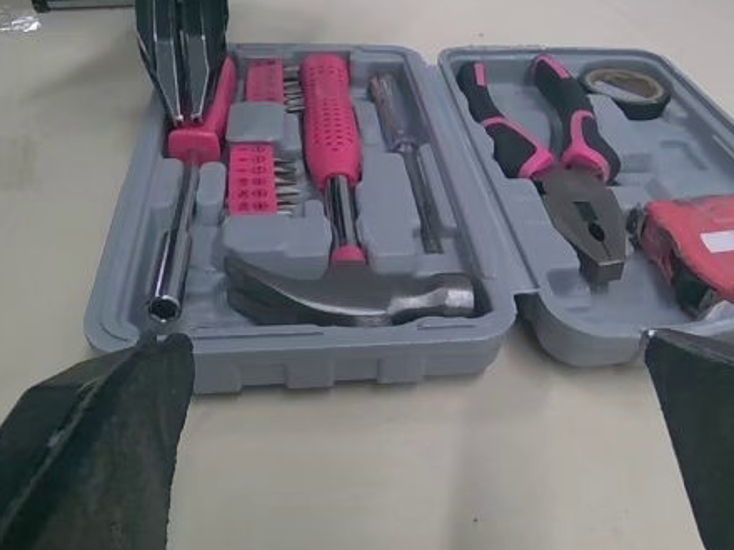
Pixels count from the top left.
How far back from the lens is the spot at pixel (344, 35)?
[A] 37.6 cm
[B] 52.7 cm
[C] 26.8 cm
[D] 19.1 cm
[A] 37.6 cm
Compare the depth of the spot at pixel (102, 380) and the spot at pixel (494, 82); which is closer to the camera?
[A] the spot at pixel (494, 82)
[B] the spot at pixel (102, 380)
[B] the spot at pixel (102, 380)
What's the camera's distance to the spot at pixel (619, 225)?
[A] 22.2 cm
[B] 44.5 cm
[A] 22.2 cm
